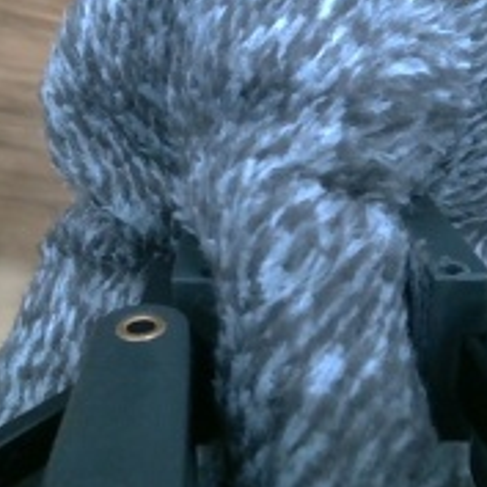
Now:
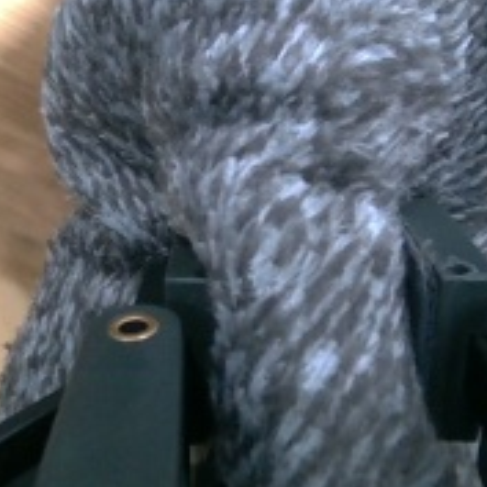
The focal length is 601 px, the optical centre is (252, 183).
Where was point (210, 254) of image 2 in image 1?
moved
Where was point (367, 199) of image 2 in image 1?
moved
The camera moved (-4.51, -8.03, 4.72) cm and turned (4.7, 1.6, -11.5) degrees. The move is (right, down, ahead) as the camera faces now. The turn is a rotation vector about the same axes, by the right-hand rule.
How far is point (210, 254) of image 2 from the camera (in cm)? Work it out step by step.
In image 1: it moved, so can't triangulate
Depth ~ 7.8 cm
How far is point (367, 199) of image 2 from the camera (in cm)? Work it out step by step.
In image 1: it moved, so can't triangulate
Depth ~ 8.2 cm
